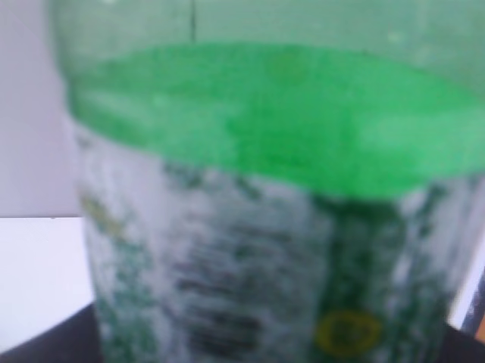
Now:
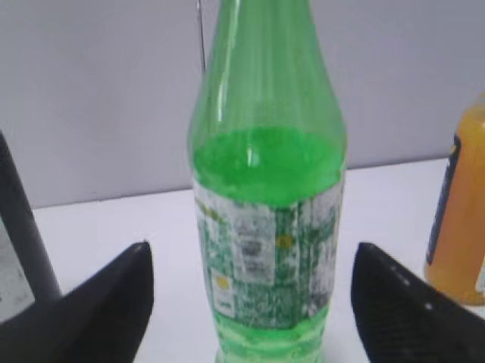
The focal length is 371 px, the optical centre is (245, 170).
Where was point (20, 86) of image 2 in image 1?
out of view
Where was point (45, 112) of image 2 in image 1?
out of view
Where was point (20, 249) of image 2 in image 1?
out of view
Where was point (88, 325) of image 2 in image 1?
on the gripper
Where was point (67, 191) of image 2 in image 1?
[17, 203]
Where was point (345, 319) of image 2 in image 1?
out of view
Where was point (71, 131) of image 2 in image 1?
[27, 132]
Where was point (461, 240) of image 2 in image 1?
out of view
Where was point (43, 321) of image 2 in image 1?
on the gripper
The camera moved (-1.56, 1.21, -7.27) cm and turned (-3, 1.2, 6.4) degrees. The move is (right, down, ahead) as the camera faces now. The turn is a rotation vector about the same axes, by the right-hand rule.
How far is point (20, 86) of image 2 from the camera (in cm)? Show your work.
Same point in image 1: out of view, so can't triangulate
Depth by eye ≈ 35.3 cm
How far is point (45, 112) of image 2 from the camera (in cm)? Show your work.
Same point in image 1: out of view, so can't triangulate
Depth by eye ≈ 37.0 cm
